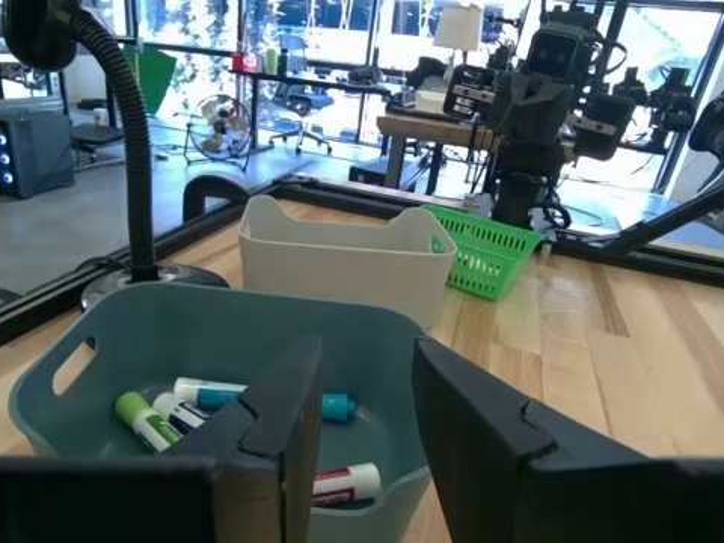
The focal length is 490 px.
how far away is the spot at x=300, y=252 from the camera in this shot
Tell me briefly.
Estimated at 0.42 metres.
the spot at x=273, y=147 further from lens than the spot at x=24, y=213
Yes.
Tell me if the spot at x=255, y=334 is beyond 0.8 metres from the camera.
No.
